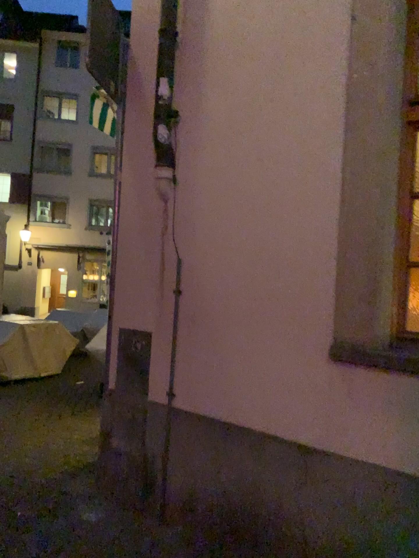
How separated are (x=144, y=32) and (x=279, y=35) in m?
0.97

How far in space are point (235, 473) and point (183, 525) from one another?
0.50 meters

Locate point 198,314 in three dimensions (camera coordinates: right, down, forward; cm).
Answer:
(-6, 23, 259)

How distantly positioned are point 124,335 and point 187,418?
2.28ft

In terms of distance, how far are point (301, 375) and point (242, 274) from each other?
0.59 metres

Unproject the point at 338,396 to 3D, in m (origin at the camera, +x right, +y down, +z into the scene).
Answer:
(0.58, 0.55, 2.07)

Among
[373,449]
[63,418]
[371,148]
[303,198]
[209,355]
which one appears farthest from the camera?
[63,418]

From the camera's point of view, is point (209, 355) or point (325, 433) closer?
point (325, 433)

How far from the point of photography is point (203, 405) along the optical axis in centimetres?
253

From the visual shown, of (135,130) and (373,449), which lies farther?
(135,130)

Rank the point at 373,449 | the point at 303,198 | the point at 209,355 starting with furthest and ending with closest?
the point at 209,355, the point at 303,198, the point at 373,449

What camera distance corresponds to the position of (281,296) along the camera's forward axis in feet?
7.48

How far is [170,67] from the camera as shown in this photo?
112 inches

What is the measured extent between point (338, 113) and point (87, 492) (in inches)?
106

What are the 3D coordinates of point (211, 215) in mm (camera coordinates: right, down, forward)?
(17, -317, 2570)

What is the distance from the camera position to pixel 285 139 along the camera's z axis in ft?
7.58

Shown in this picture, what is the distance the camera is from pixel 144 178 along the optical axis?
2881 mm

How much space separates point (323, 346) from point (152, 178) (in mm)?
1435

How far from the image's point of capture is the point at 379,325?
2078 millimetres

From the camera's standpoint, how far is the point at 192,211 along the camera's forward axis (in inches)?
105

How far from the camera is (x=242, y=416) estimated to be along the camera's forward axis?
7.77ft

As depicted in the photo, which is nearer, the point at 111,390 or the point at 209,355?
the point at 209,355

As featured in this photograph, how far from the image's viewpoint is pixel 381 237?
208 centimetres
